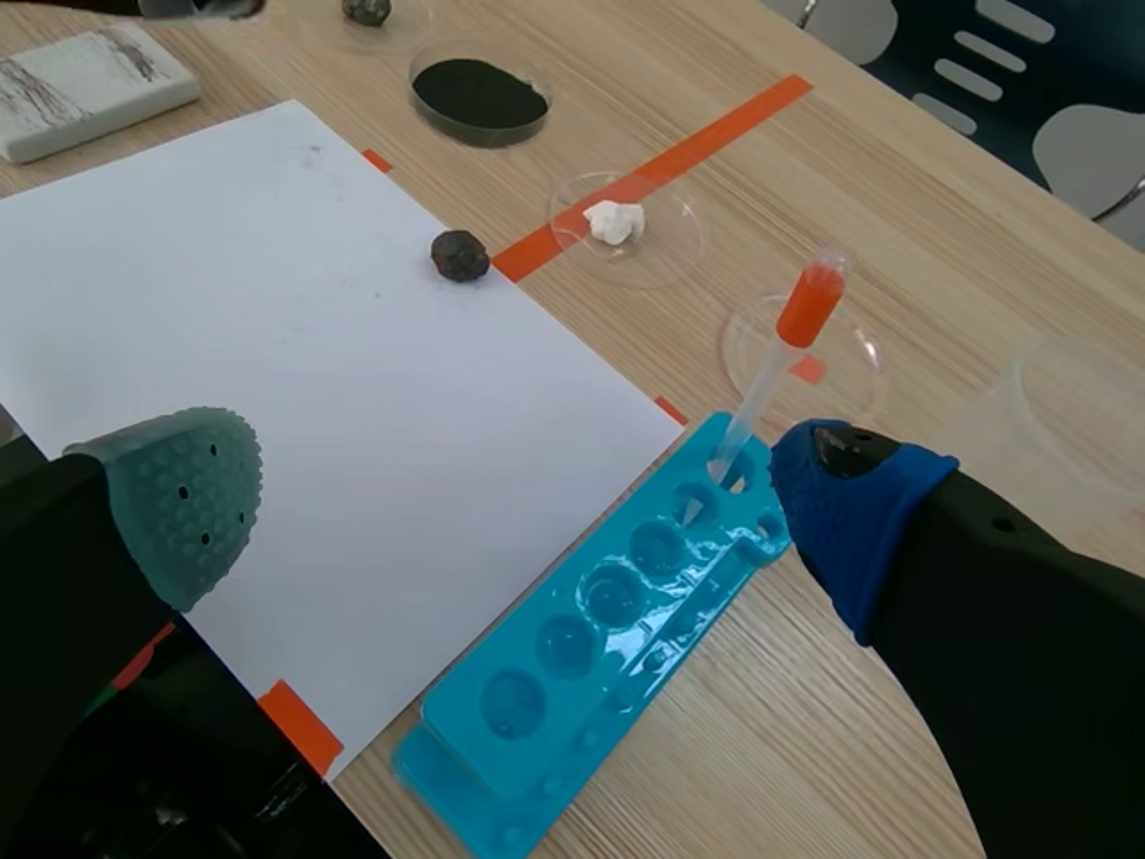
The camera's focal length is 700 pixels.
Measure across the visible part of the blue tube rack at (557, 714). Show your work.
Real size: about 16.5 cm
Edge pixels: (440, 817), (759, 441)
Size in the image = sqrt((759 - 440)^2 + (817 - 441)^2) = 493 px
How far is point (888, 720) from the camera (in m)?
0.287
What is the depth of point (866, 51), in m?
1.080
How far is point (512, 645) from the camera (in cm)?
20.4
